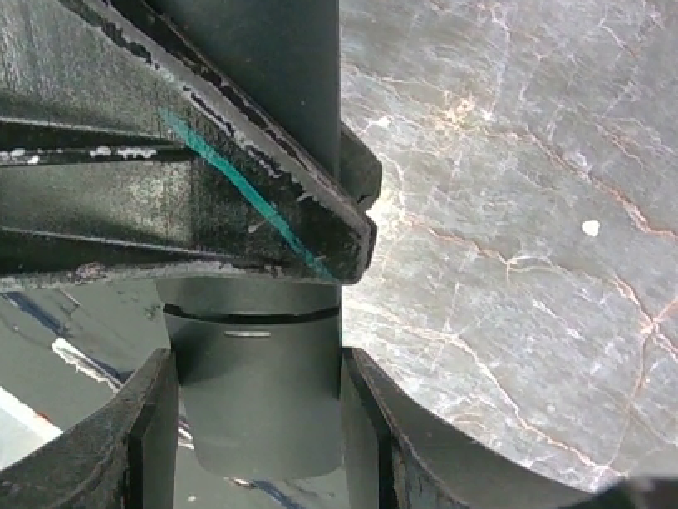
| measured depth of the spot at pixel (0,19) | 90 mm |
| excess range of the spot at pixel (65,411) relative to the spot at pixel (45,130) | 241 mm |
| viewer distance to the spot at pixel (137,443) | 87 mm |
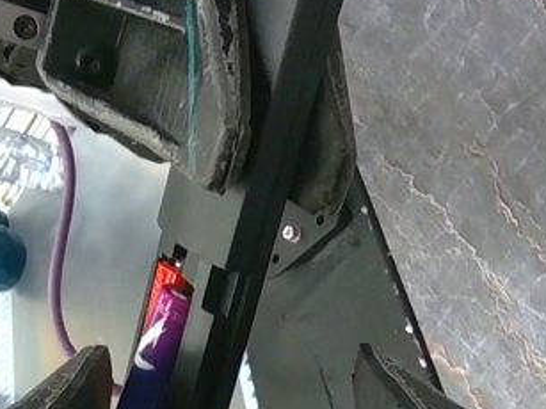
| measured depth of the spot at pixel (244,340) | 129 mm |
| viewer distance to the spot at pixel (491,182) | 332 mm |
